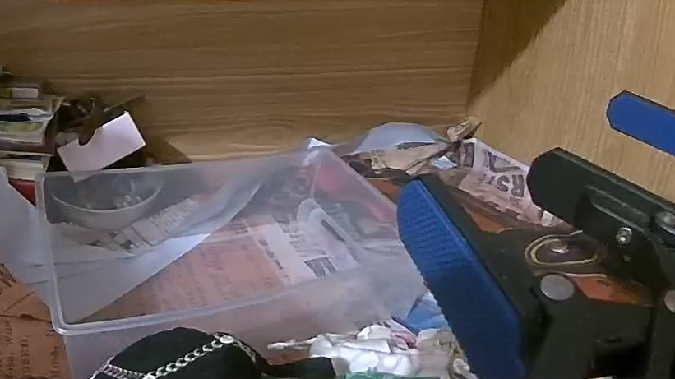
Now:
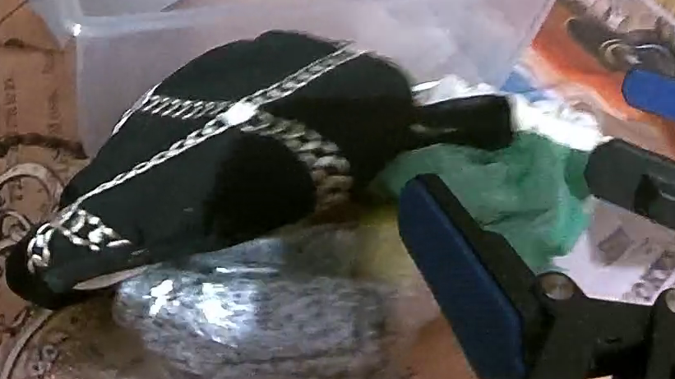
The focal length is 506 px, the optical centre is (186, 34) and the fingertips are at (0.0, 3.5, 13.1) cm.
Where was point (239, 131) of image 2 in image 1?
out of view
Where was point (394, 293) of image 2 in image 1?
out of view
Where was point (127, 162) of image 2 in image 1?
out of view
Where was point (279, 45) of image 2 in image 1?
[181, 339]
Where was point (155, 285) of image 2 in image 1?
out of view
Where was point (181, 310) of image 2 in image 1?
out of view
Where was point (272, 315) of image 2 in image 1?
out of view
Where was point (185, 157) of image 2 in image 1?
out of view
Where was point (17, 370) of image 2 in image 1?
out of view
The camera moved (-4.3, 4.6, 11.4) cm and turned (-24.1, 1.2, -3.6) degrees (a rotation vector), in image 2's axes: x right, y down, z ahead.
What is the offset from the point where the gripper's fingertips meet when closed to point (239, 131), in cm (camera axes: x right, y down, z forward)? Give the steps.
Match in image 1: out of view, so can't triangulate
Estimated depth ~ 11.6 cm
Right of the camera = (x - centre x) * depth / focal length = (239 - 186) * 11.6 / 506 = 1.2 cm
Down from the camera = (y - centre y) * depth / focal length = (131 - 34) * 11.6 / 506 = 2.2 cm
From the fingertips = (right, down, depth) - fingertips = (1.2, 2.2, 11.6) - (0.0, 3.5, 13.1) = (1.2, -1.3, -1.5) cm
Between the fingers? maybe
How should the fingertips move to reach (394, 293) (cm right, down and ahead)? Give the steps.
Match in image 1: out of view, so can't triangulate
Estimated depth ~ 12.5 cm
Right of the camera ~ 6.1 cm
Down from the camera ~ 7.6 cm
From the fingertips = (right, down, depth) - fingertips = (6.1, 7.6, 12.5) - (0.0, 3.5, 13.1) = (6.1, 4.1, -0.6) cm
Between the fingers? no
